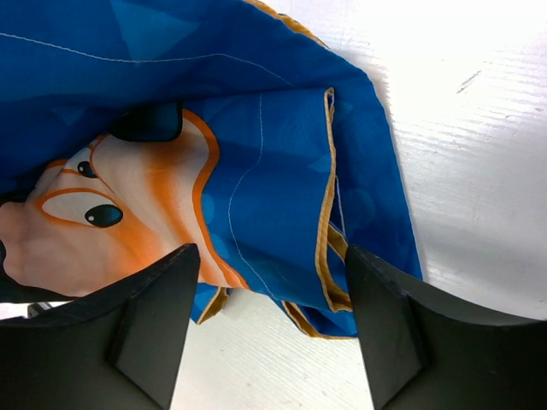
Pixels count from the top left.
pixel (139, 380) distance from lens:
8.5 cm
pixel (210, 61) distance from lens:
15.9 cm
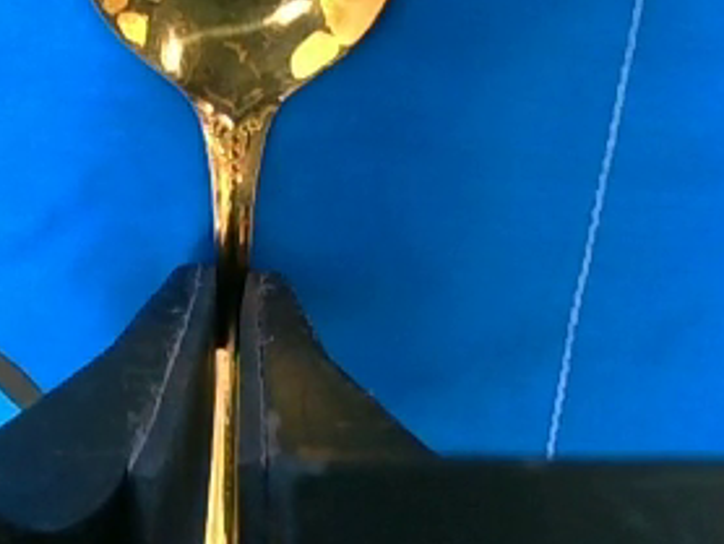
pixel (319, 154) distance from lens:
13.7 cm
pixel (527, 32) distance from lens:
13.0 cm
